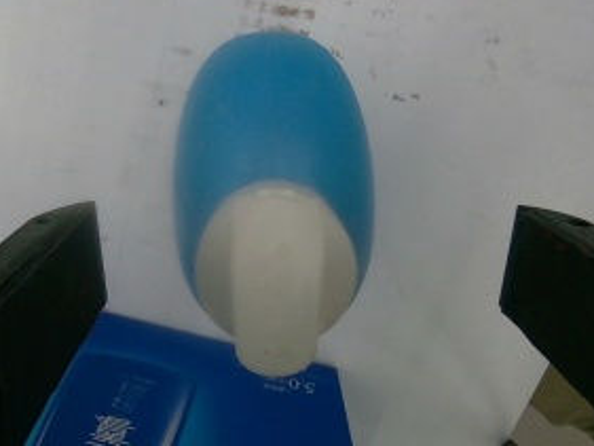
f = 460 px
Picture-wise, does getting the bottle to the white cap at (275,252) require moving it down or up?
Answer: down
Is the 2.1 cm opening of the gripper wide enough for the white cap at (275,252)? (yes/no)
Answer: no
